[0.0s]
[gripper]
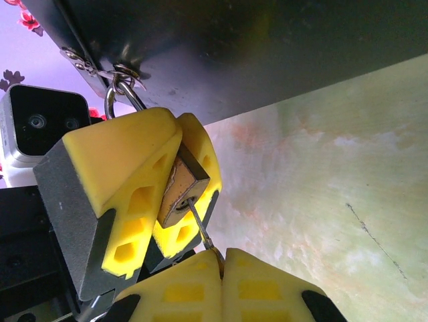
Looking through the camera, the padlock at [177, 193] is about 9.2 cm away.
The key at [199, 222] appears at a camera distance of 10.7 cm.
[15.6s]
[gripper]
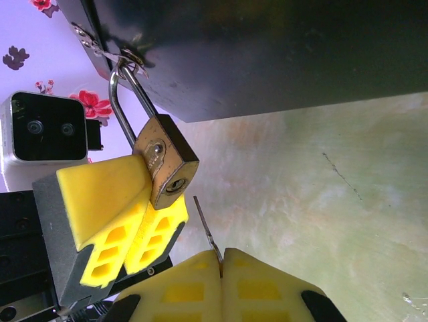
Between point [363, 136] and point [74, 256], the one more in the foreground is point [74, 256].
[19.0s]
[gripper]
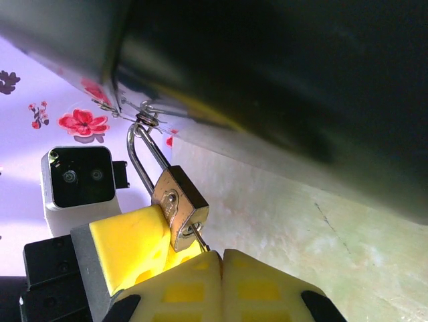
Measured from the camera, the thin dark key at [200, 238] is 12.2 cm away.
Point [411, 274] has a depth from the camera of 11.2 cm.
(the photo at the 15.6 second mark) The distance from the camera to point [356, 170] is 12.8 cm.
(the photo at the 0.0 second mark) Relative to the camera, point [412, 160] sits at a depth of 9.5 cm.
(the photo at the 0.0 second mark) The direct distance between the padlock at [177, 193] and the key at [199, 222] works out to 2.1 cm.
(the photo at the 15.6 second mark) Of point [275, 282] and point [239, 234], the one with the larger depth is point [239, 234].
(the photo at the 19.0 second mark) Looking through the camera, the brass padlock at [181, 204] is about 10.7 cm away.
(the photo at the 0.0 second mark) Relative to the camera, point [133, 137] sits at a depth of 8.7 cm.
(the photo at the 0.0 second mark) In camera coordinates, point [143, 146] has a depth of 8.5 cm.
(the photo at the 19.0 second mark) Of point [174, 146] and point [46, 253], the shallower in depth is point [46, 253].
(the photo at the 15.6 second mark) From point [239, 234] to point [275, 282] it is 17.9 cm.
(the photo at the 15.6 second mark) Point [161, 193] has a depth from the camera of 10.1 cm.
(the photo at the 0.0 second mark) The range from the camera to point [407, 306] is 9.5 cm.
